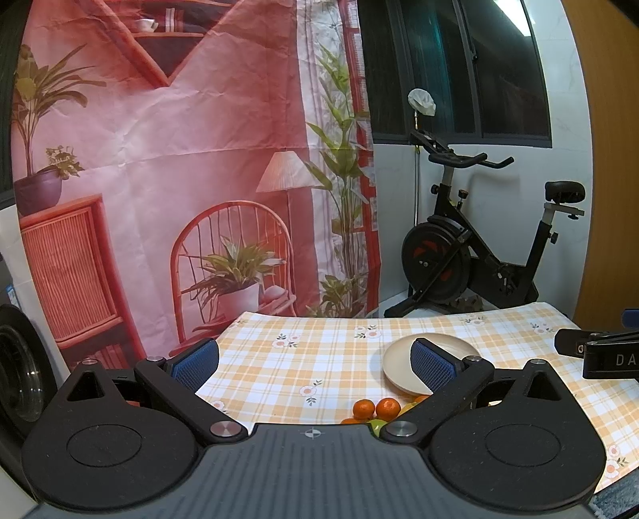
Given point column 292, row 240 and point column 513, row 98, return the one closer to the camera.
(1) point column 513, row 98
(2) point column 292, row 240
2
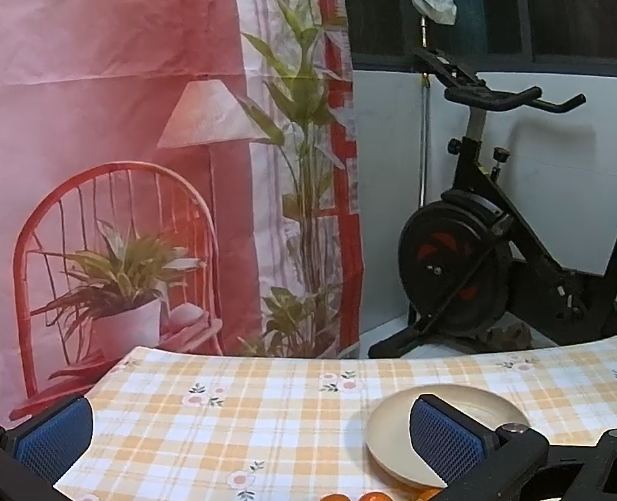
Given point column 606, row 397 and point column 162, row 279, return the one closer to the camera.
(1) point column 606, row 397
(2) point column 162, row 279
1
